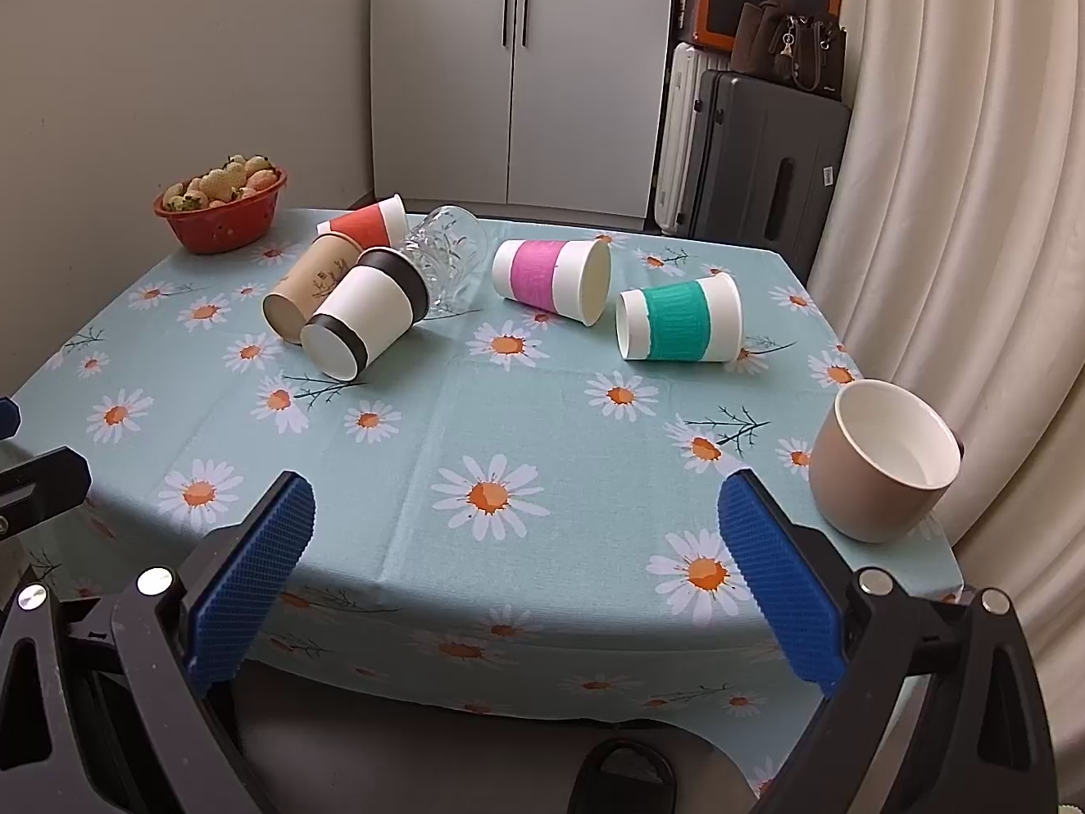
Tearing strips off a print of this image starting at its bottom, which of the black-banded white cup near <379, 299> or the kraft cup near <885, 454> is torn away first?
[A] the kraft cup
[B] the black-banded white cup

A

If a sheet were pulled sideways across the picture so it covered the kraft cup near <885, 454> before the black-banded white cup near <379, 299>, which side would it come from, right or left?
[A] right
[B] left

A

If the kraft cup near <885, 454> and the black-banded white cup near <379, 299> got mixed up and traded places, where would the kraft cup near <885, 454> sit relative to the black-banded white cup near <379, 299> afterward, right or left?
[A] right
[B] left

B

